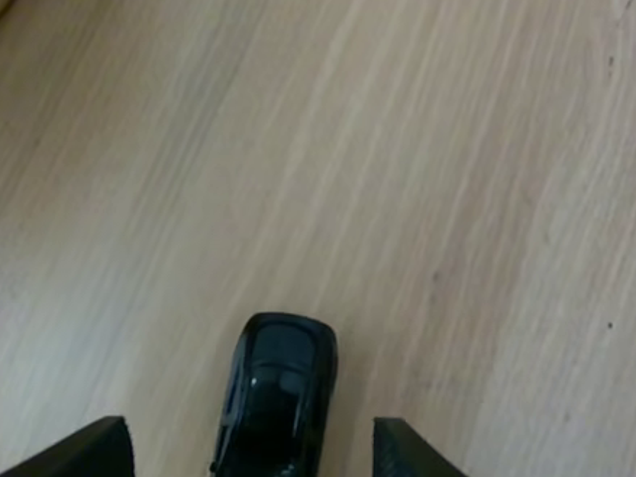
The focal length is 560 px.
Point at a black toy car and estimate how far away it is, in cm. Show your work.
Location: (268, 442)
Endpoints: (219, 434), (321, 453)
Apparent span = sqrt((321 - 219)^2 + (453 - 434)^2) = 104 px
True span ≈ 2.7 cm
Depth = focal length * true span / apparent span = 560 * 2.7 / 104 = 14.5 cm
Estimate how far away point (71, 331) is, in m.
0.168
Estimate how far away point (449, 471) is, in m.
0.096
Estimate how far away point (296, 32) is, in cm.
18.5
